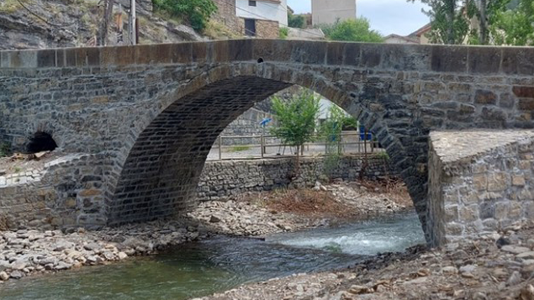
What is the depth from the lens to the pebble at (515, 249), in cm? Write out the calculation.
Opposite edges: (501, 247), (527, 251)
True span parallel to the image plane: about 24.6 cm
Apparent span = sqrt((527 - 501)^2 + (251 - 247)^2) = 26 px
Focal length: about 700 px
Distance = focal length * true span / apparent span = 700 * 24.6 / 26 = 662.3 cm
